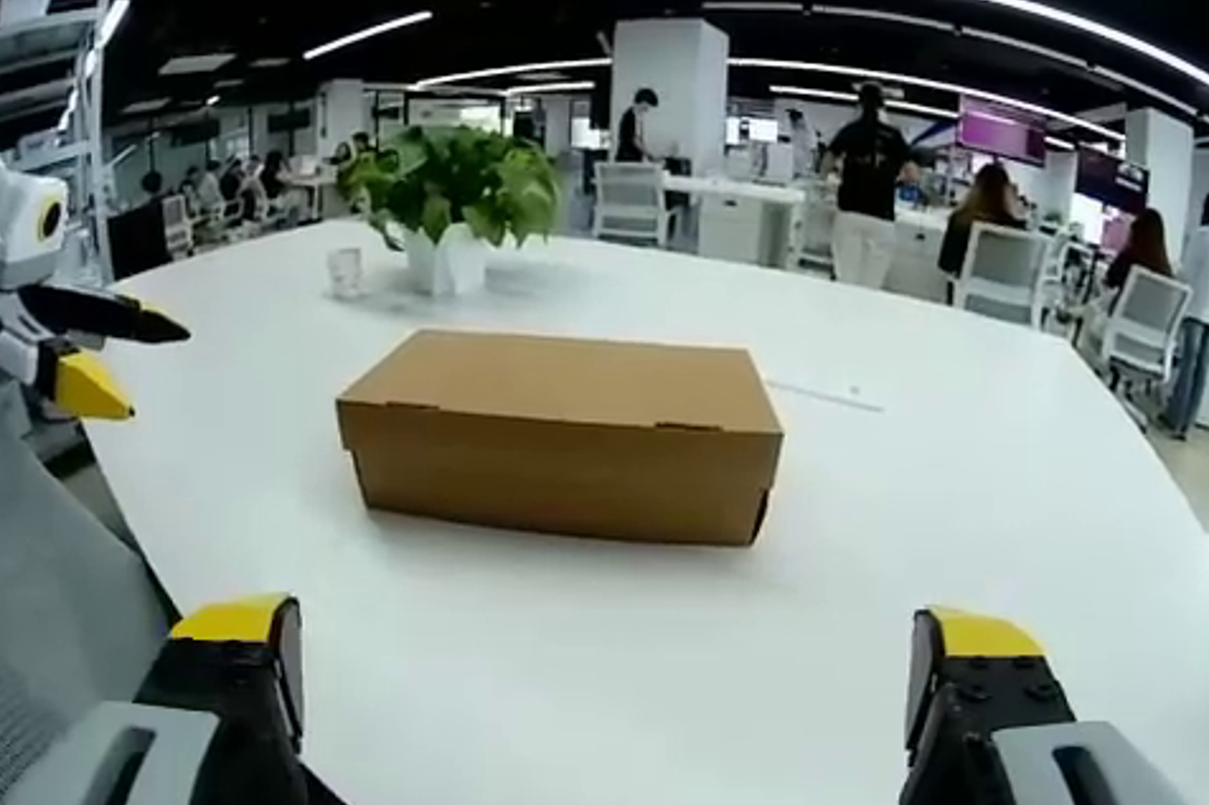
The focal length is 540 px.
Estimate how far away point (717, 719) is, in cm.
22.7
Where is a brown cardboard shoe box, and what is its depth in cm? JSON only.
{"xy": [610, 440], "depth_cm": 32.7}
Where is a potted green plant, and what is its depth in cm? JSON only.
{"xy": [440, 194], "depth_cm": 76.7}
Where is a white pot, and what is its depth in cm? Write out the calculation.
Location: (445, 270)
Endpoints: (410, 267), (486, 254)
Span in pixels = sqrt((486 - 410)^2 + (267 - 254)^2) = 77 px
True span ≈ 13.5 cm
Distance from the camera = focal length * true span / span in pixels = 540 * 13.5 / 77 = 94.7 cm
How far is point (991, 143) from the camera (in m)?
2.427
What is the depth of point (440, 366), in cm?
39.8
